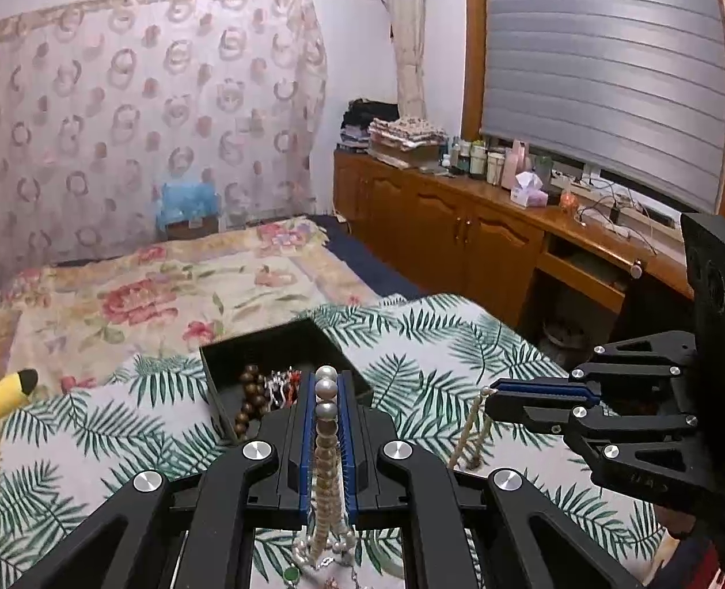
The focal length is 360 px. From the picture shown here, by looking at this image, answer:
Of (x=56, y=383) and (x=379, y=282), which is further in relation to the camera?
(x=379, y=282)

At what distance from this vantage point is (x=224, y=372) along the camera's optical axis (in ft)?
1.150

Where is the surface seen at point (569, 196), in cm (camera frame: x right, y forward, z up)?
(92.6, 133.2, 42.7)

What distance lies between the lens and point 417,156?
1.759 metres

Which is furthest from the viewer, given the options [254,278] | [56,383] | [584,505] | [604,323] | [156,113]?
[156,113]

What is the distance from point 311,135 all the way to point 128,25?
4.464 feet

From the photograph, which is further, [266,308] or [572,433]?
[266,308]

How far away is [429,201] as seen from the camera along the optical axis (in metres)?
1.670

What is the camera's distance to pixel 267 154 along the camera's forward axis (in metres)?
1.992

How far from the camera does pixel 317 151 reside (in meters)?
2.191

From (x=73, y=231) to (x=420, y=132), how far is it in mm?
2023

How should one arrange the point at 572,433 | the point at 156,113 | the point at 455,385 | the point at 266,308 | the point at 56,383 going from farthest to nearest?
the point at 156,113
the point at 266,308
the point at 56,383
the point at 455,385
the point at 572,433

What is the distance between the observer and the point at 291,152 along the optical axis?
2.059 m

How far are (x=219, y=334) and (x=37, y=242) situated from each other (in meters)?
1.608

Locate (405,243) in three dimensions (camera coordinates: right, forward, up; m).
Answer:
(0.233, 1.900, 0.276)

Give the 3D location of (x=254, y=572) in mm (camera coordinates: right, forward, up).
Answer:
(-75, 198, -211)

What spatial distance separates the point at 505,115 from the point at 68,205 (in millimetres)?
2485

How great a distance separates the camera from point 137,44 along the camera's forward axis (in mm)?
1251

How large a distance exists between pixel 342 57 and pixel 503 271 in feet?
5.539

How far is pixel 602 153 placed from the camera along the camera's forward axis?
4.209ft

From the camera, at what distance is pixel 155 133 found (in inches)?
62.10

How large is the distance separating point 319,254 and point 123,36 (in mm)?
1645

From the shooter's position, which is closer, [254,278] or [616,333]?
[616,333]
